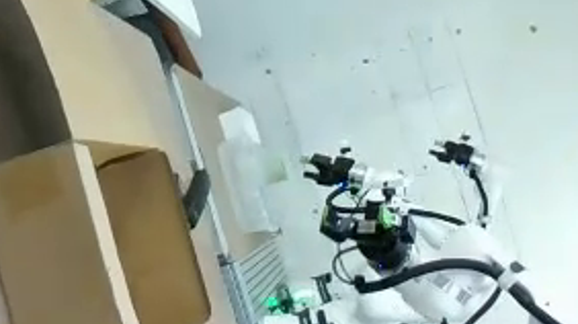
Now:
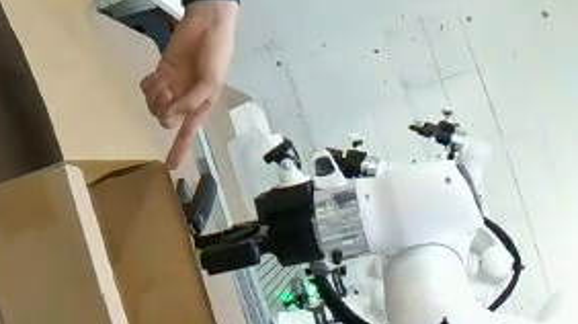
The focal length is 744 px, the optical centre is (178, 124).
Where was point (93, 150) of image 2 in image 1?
[99, 132]
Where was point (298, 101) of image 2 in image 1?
[287, 108]
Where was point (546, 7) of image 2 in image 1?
[534, 22]
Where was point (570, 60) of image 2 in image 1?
[558, 75]
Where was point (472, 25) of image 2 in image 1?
[461, 38]
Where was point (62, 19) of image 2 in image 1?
[70, 5]
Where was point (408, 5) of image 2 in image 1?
[398, 16]
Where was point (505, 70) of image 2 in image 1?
[492, 84]
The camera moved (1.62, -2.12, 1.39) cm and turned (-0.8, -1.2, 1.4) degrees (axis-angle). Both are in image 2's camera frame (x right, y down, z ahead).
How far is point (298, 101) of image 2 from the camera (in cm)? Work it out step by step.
Same point in image 1: (287, 108)
Lens distortion: small
Corrected for the turn = (287, 108) rotated by (0.8, 1.2, -1.4) degrees = (302, 95)
Disparity in y = 95 - 101 = -6 px, too small to triangulate
Depth by eye ≈ 361.5 cm
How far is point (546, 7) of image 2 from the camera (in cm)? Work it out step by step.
Same point in image 1: (534, 22)
Lens distortion: too large to triangulate
Depth by eye ≈ 331.6 cm
